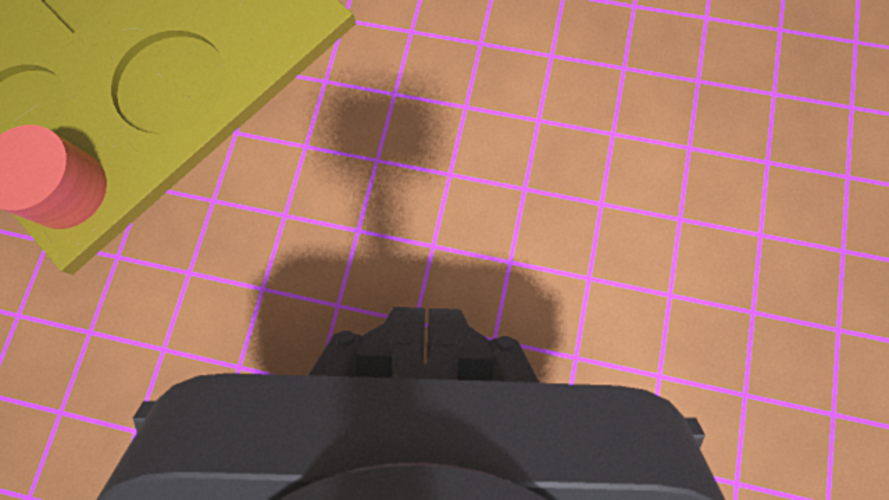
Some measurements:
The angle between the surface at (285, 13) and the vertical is 90 degrees.
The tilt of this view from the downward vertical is 14 degrees.
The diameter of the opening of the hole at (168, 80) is 5 centimeters.
